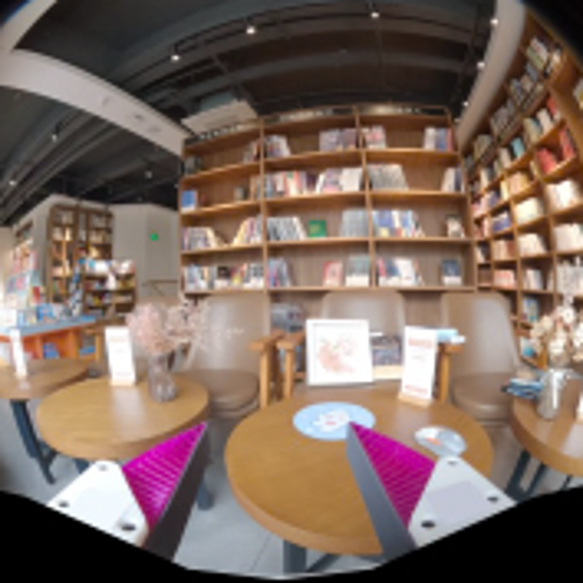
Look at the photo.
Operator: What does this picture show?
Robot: A two-fingered gripper faces a round wooden table in a seating area lined with chairs and tall bookshelves.
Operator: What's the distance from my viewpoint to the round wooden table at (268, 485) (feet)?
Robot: 1.3 ft.
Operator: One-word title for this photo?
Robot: Bookshop
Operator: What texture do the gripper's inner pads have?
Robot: The bright magenta pads have a ridged texture.
